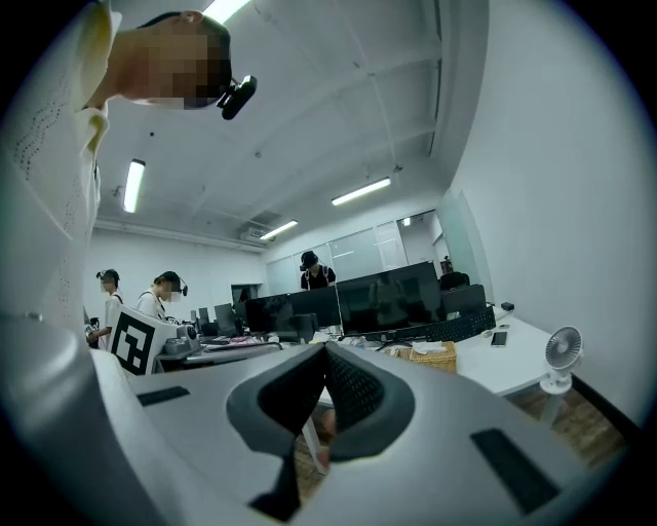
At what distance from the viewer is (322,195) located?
12.732 ft

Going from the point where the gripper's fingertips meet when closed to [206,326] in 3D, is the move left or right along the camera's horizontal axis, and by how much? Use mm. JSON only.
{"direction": "left", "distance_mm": 1826}

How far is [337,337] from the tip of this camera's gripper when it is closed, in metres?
1.231

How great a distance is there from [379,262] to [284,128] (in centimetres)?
300.4

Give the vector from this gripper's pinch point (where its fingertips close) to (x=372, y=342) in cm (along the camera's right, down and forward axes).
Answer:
(29.4, 46.8, 83.2)

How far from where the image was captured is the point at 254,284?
175.31 inches

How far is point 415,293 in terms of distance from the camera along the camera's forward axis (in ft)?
2.623

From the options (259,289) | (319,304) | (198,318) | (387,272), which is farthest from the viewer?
(259,289)

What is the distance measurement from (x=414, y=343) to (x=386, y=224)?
3.111 meters

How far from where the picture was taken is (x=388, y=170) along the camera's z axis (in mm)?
3150

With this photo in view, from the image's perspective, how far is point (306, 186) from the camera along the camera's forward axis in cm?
334.9

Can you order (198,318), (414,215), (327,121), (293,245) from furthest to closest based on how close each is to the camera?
1. (293,245)
2. (414,215)
3. (198,318)
4. (327,121)

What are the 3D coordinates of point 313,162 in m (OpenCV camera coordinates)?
(-0.291, -1.968, 2.709)

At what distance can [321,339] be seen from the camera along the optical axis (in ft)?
3.638

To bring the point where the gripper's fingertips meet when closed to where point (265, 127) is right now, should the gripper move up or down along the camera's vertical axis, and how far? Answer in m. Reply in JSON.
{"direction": "up", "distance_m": 1.950}

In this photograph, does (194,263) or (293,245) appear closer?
(194,263)

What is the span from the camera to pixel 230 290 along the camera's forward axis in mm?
3732

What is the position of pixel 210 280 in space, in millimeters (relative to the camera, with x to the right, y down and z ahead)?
(-2929, 432, 3315)

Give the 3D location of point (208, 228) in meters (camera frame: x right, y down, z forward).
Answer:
(-3.076, -0.903, 3.363)

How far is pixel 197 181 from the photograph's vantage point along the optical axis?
2.117 metres

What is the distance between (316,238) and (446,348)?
3.698 meters

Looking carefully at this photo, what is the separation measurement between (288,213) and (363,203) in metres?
2.148

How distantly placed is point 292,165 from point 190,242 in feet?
9.871

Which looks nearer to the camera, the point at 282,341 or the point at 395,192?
the point at 282,341

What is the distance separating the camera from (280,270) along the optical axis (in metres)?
4.407

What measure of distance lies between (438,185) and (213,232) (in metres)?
5.530
